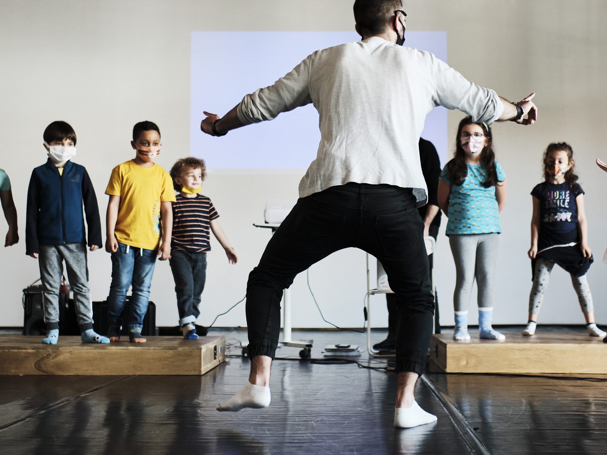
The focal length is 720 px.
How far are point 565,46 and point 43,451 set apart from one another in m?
6.02

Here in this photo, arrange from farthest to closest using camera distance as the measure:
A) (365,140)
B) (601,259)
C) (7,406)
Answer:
(601,259) > (7,406) > (365,140)

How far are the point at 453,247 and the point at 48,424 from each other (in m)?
2.37

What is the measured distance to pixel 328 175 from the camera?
198cm

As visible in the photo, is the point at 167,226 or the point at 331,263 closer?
the point at 167,226

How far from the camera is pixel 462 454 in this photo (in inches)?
67.7

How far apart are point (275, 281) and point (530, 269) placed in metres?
4.87

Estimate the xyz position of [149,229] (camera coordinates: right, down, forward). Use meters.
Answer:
(-0.81, 0.01, 3.85)

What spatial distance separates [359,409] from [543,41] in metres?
5.15

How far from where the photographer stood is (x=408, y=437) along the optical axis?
1.90m

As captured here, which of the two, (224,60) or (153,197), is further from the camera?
(224,60)

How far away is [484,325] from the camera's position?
3.70 m

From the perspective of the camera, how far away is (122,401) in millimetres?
2556

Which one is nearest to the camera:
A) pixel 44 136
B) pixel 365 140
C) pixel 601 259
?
pixel 365 140

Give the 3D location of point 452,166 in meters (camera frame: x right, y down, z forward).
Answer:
(0.82, -0.33, 3.89)

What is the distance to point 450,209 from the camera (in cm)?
384

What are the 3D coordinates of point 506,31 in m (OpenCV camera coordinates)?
(1.87, -1.81, 6.52)

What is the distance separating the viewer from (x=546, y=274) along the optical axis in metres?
4.15

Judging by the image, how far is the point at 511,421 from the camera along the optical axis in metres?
2.13

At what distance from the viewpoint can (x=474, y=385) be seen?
9.57ft

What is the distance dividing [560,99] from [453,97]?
481 centimetres

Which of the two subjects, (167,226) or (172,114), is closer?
(167,226)

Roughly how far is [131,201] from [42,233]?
465mm
